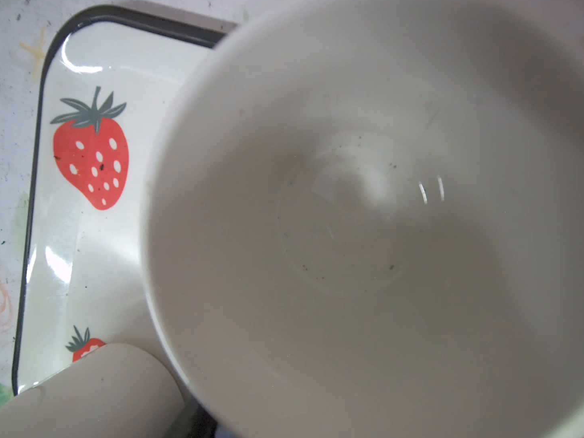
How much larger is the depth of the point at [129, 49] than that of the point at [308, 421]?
About 7.5 cm.
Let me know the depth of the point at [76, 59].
About 14.5 cm.
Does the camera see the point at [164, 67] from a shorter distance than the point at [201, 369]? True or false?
False.
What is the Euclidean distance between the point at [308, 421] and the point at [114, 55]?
About 18.0 cm.
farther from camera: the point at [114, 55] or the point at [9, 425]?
The point at [114, 55].
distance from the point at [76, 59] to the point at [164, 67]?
About 5.2 cm.
